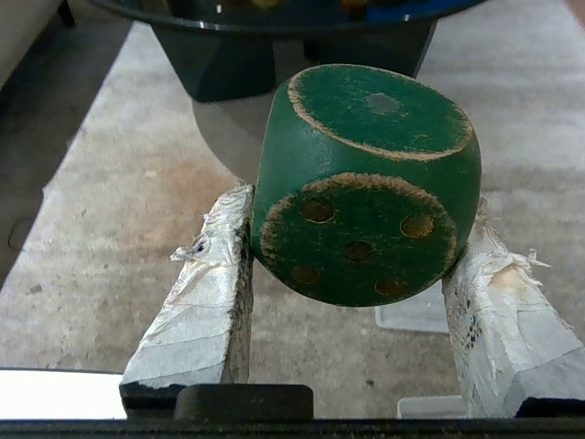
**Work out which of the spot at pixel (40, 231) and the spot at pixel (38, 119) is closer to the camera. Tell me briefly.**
Looks like the spot at pixel (40, 231).

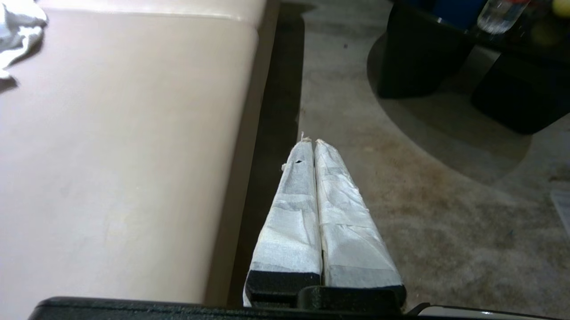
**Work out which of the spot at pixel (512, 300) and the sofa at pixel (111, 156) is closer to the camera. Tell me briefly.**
Looks like the sofa at pixel (111, 156).

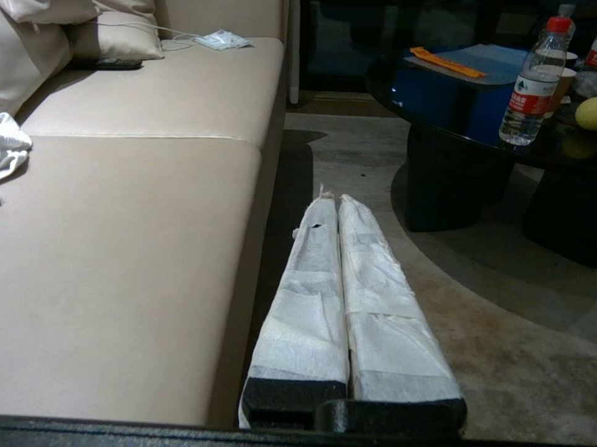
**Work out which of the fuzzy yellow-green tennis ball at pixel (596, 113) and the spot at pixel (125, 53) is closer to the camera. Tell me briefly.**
Looks like the fuzzy yellow-green tennis ball at pixel (596, 113).

